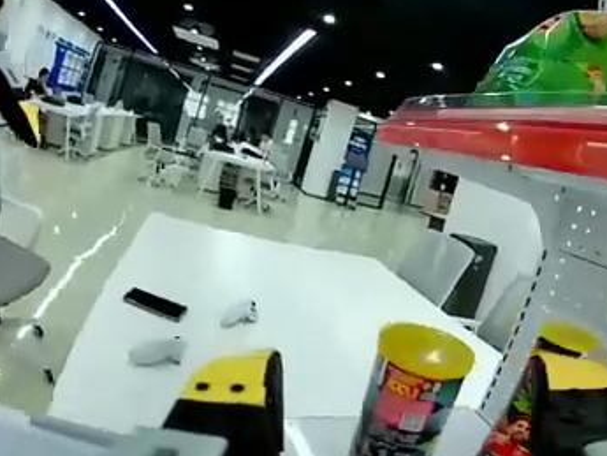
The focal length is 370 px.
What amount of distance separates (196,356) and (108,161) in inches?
258.19

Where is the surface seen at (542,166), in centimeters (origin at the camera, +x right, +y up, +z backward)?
(11.3, 2.8, -14.9)

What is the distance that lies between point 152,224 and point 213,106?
6234 millimetres

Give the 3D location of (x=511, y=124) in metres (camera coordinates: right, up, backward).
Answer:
(0.113, 0.056, -0.175)

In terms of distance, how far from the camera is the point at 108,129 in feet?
20.43

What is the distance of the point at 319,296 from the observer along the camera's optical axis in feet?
4.22

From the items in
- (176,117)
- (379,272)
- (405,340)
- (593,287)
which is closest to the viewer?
(405,340)

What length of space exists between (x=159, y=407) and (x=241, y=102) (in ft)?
23.53

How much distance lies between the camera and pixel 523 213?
250.5cm

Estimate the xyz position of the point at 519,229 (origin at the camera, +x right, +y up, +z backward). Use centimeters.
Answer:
(164.9, -4.9, -251.4)

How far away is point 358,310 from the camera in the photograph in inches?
48.68

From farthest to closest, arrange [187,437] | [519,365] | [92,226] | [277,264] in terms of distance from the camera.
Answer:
[92,226], [277,264], [519,365], [187,437]

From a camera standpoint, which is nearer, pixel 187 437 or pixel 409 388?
pixel 187 437

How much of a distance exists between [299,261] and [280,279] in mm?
291

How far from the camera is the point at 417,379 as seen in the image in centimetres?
21.7

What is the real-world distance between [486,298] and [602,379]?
3.01 meters

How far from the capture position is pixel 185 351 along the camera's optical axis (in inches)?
29.22

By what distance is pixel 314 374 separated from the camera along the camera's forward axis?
81.1 cm

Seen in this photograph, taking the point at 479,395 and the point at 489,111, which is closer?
the point at 489,111

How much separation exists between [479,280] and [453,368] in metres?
2.77

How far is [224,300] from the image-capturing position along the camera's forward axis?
106.3 centimetres

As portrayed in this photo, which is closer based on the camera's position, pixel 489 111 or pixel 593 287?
pixel 489 111

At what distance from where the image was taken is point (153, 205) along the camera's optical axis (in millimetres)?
4698
